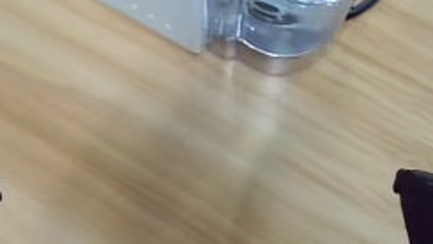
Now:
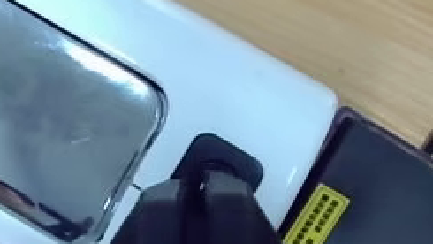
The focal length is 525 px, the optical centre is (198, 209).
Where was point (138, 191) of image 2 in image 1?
out of view
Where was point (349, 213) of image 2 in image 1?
out of view
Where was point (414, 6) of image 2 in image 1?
out of view
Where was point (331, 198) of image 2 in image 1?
out of view
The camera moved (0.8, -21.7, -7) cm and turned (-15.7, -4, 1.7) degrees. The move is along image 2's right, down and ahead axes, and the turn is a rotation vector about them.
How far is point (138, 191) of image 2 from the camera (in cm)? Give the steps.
Same point in image 1: out of view, so can't triangulate
Depth by eye ≈ 13.6 cm
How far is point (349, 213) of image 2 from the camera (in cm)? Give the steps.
Same point in image 1: out of view, so can't triangulate
Depth by eye ≈ 18.2 cm
